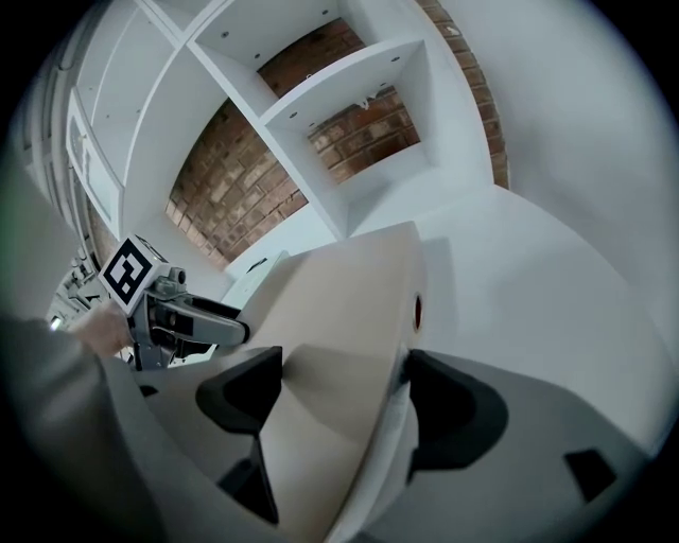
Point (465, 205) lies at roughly 19.6 cm from the camera.
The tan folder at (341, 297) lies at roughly 10.8 cm from the camera.
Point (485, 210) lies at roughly 16.8 cm from the camera.
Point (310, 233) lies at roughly 50.3 cm from the camera.
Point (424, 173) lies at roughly 33.9 cm from the camera.
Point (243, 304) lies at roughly 28.0 cm from the camera.
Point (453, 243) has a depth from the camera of 16.6 cm.
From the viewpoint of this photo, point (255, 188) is 49.8 cm away.
